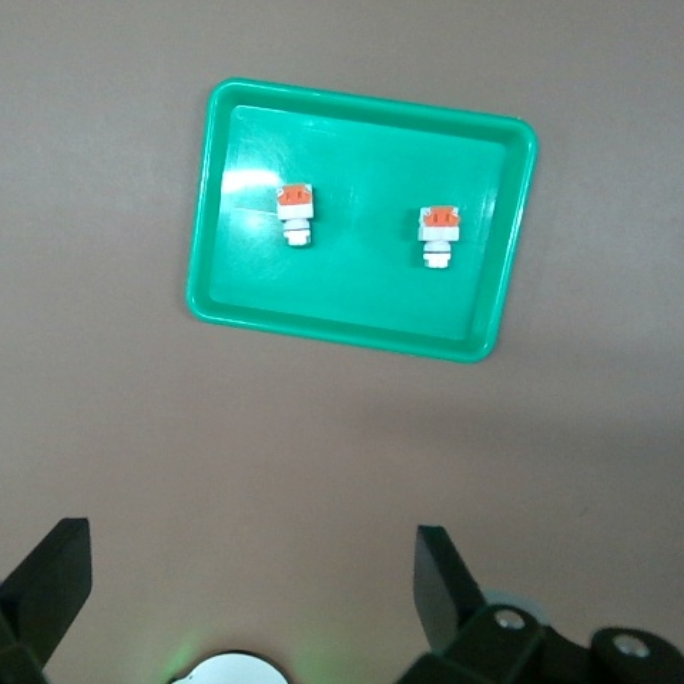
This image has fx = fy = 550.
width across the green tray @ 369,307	33.8 centimetres
